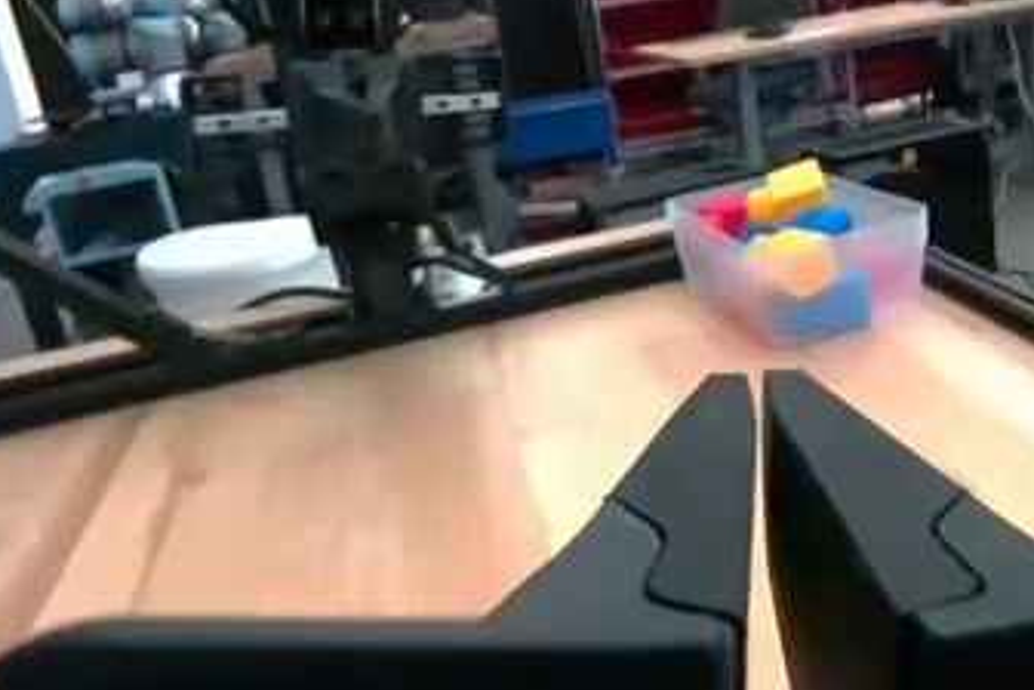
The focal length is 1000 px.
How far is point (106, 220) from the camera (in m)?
2.463
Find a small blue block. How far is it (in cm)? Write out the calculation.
Location: (817, 315)
Opposite edges: (774, 319), (870, 295)
Size in the image = sqrt((870 - 774)^2 + (319 - 295)^2) = 99 px
Real size: about 6.5 cm
Distance = focal length * real size / size in the image = 1000 * 6.5 / 99 = 65.7 cm
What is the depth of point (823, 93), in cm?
393.1
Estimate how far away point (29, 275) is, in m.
0.663
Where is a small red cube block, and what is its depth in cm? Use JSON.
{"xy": [721, 214], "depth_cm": 73.4}
